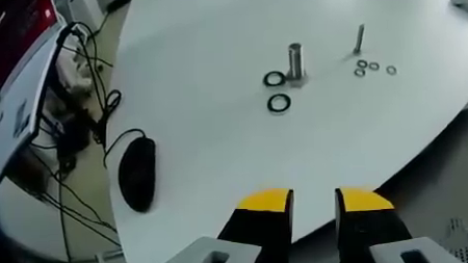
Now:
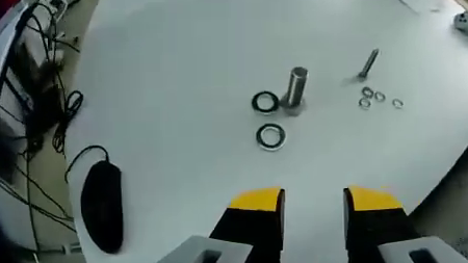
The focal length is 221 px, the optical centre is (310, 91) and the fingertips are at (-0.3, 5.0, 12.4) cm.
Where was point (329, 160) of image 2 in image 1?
[329, 120]
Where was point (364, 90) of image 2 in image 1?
[359, 62]
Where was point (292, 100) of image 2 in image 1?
[295, 73]
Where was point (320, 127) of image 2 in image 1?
[321, 94]
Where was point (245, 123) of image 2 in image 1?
[257, 96]
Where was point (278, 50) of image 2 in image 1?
[283, 40]
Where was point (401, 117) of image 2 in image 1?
[396, 82]
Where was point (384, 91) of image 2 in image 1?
[378, 61]
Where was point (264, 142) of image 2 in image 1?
[273, 108]
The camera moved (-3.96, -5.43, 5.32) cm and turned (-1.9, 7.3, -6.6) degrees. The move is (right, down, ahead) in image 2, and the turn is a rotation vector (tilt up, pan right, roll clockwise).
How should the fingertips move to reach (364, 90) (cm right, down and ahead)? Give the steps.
In image 1: (359, 62)
Lens distortion: small
Without the rotation = (359, 62) rotated by (1.9, -7.3, 6.6) degrees = (334, 59)
Disparity in y = 59 − 90 = -31 px
Pixels from centre = 59 − 91 = -32 px
Depth = (focal length × move down − pixels from centre × move ahead) ÷ disparity = (221 × (-5.43) − (-32) × 5.32) ÷ (-31) = (-1200.03 − (-170.24)) ÷ (-31) = -1029.79 ÷ (-31) = 33.2 cm
Right of the camera ≈ 8.3 cm
Down from the camera ≈ 0.0 cm
Offset = (right, down, depth) − fingertips = (8.3, 0.0, 33.2) − (-0.3, 5.0, 12.4) = (8.6, -5.0, 20.8) cm
Between the fingers? no
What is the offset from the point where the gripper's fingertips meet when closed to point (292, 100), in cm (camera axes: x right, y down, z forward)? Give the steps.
In image 1: (295, 73)
Lens distortion: small
Without the rotation = (295, 73) rotated by (1.9, -7.3, 6.6) degrees = (269, 62)
Disparity in y = 62 − 100 = -38 px
Pixels from centre = 62 − 91 = -29 px
Depth = (focal length × move down − pixels from centre × move ahead) ÷ disparity = (221 × (-5.43) − (-29) × 5.32) ÷ (-38) = (-1200.03 − (-154.28)) ÷ (-38) = -1045.75 ÷ (-38) = 27.5 cm
Right of the camera = (x − centre x) × depth ÷ focal length = (292 − 310) × 27.5 ÷ 221 = -2.2 cm
Down from the camera = (y − centre y) × depth ÷ focal length = (100 − 91) × 27.5 ÷ 221 = 1.1 cm
Offset = (right, down, depth) − fingertips = (-2.2, 1.1, 27.5) − (-0.3, 5.0, 12.4) = (-1.9, -3.9, 15.1) cm
Between the fingers? no
